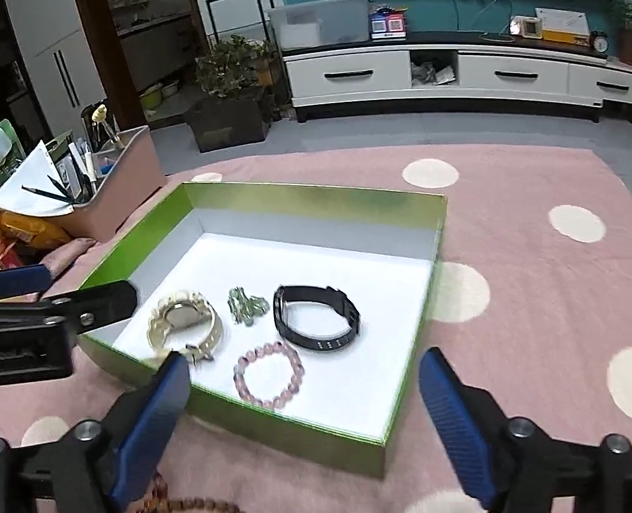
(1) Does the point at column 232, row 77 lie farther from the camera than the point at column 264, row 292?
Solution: Yes
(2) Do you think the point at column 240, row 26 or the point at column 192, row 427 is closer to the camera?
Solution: point at column 192, row 427
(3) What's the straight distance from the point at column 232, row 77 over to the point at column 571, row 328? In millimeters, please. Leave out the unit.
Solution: 1961
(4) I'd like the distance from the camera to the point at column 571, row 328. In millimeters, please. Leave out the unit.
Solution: 247
